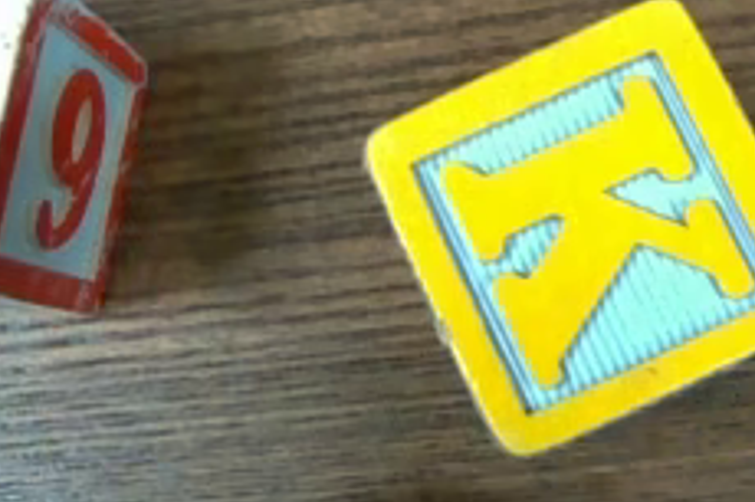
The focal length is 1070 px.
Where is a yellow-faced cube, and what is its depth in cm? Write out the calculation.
Location: (608, 244)
Edges: (516, 64), (679, 390)
Apparent size = √((679 − 516)² + (390 − 64)²) = 364 px
Actual size ≈ 3.0 cm
Depth = focal length × actual size / apparent size = 1070 × 3.0 / 364 = 8.8 cm
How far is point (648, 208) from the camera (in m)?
0.087
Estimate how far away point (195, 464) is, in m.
0.115
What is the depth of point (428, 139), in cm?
8.8
